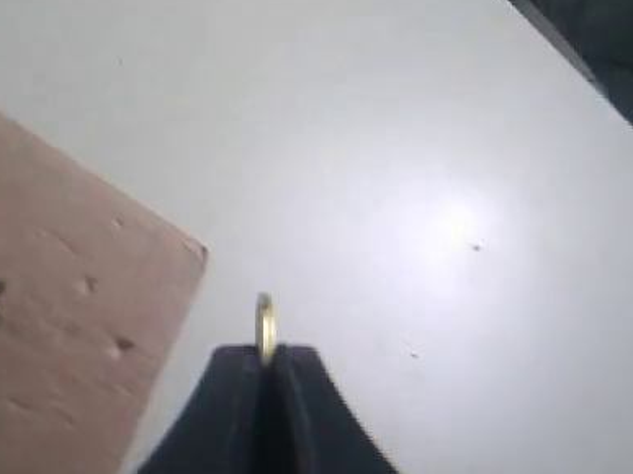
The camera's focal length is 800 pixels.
1. What's the distance from my viewpoint to the spot at pixel (237, 110)?
(A) 27.7cm
(B) 241.1cm
(C) 56.9cm
(D) 117.2cm
C
2. Estimate the camera's range to the spot at pixel (275, 451).
(A) 5.8cm
(B) 3.2cm
(C) 1.8cm
(D) 10.3cm
D
3. How far is the spot at pixel (38, 210) from where the picture was taken?
(A) 160.2cm
(B) 30.4cm
(C) 92.1cm
(D) 52.9cm
B
4. From this vantage point, how far off is the spot at pixel (486, 327)?
(A) 108.6cm
(B) 31.1cm
(C) 16.6cm
(D) 58.1cm
D
